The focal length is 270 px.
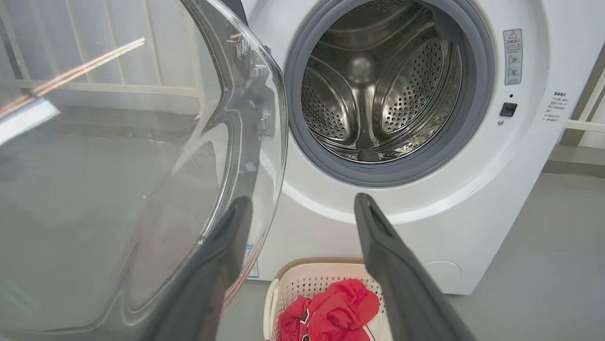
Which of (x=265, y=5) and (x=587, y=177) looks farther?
(x=587, y=177)

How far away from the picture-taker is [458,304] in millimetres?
622

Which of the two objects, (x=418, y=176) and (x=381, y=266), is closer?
(x=381, y=266)

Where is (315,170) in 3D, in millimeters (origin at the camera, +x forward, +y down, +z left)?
(491, 0, -22)

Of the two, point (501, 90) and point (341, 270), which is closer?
point (501, 90)

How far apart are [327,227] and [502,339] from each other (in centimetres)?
44.5

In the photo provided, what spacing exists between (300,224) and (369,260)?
0.459 meters

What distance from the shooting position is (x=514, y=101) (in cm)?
40.4

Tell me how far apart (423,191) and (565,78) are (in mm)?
270

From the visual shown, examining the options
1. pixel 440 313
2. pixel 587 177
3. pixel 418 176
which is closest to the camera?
pixel 440 313

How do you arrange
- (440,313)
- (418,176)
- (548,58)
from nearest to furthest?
(440,313) < (548,58) < (418,176)

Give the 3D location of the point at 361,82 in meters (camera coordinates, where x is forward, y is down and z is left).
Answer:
(0.666, -0.219, -0.146)

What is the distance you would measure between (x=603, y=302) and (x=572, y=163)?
809mm

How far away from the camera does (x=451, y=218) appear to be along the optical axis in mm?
511

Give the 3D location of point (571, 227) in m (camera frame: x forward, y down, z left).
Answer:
(0.861, 0.191, -0.892)

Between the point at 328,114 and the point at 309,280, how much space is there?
0.396 metres

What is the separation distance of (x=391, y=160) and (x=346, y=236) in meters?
0.175

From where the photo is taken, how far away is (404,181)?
50.0 cm

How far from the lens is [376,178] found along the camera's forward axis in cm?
50.0

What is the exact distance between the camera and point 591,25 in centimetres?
32.5

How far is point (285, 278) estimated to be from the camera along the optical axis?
542mm

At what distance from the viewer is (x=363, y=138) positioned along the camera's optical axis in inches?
28.44

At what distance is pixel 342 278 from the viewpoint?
576 millimetres
